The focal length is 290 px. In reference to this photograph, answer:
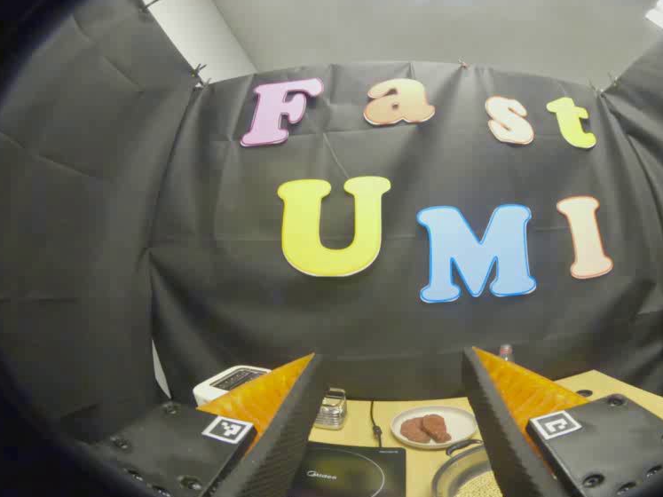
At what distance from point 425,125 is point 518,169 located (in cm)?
37.9

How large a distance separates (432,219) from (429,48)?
7.218 ft

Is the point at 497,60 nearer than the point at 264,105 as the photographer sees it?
No

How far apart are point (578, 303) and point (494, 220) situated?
1.463ft

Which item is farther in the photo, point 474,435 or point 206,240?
point 206,240

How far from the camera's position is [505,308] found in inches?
28.62

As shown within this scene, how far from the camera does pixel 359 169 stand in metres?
0.894

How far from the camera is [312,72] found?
102.3 cm

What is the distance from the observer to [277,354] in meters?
0.847

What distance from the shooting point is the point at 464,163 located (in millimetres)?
829

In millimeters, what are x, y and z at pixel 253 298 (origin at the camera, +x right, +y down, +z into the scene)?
(-254, 182, 876)

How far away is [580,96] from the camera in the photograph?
0.741 metres

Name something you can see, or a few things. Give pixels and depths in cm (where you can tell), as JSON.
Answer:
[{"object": "induction cooktop", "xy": [352, 484]}, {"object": "plate", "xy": [435, 426], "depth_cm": 53.5}, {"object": "pot", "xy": [472, 493]}]

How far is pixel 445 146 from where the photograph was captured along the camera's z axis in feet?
2.788

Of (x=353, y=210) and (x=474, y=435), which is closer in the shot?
(x=474, y=435)

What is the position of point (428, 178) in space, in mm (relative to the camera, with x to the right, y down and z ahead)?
(306, -255, 845)

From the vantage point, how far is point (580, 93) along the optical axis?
0.741 meters

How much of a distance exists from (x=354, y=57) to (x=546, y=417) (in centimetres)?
288.2
